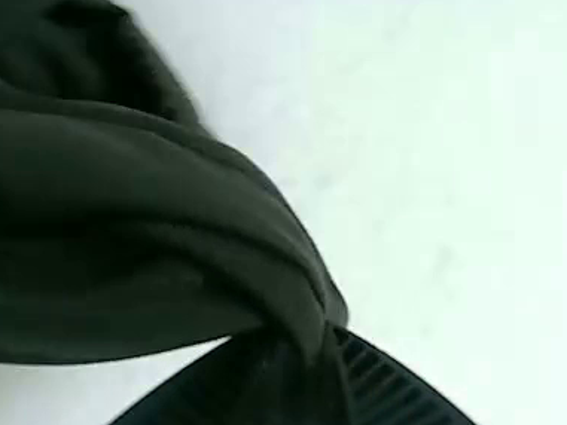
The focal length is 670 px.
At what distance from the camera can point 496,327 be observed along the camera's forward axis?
10.54 inches

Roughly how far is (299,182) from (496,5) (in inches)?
4.66

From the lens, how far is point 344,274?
0.869 ft

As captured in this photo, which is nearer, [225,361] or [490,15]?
[225,361]

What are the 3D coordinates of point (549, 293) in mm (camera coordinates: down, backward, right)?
(34, -273, 112)

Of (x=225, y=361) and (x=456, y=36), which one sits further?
(x=456, y=36)

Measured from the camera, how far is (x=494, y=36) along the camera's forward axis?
0.288m

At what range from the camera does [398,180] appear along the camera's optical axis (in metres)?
0.274

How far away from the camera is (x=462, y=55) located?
0.937 feet

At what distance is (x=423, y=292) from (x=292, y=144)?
80mm

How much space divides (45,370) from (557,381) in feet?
0.655

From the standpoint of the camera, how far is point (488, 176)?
0.278 metres

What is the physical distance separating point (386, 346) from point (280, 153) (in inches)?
3.46

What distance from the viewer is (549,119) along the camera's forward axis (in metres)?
0.285

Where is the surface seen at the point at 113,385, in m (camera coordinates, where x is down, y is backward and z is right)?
(0.064, -0.250, -0.062)

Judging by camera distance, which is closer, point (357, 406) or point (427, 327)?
point (357, 406)

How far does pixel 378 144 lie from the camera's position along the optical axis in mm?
275
